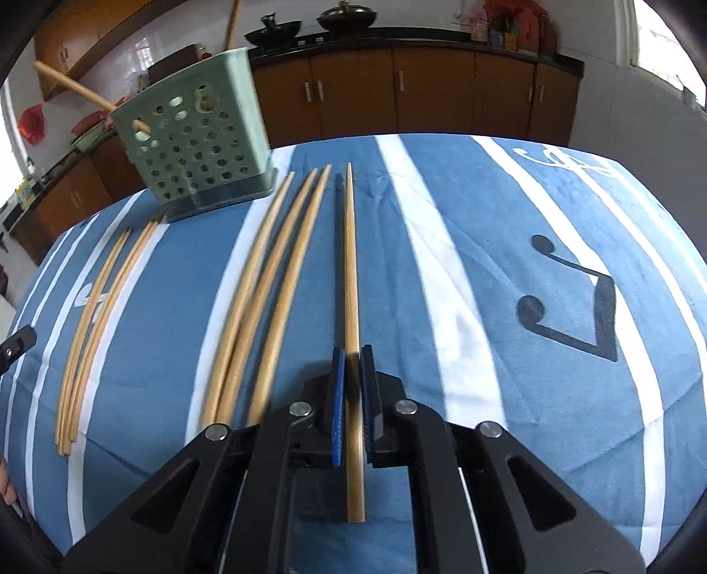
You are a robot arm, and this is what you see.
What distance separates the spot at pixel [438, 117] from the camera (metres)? The spot at pixel [438, 117] sits about 1.165 m away.
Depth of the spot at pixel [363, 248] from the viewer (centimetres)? About 18.2 cm.
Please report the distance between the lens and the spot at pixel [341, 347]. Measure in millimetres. 138 mm from the camera.
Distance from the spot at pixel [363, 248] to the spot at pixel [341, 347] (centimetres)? About 7.3 cm apart.
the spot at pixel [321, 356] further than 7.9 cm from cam Yes
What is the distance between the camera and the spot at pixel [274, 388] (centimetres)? Looks like 12.7 cm.
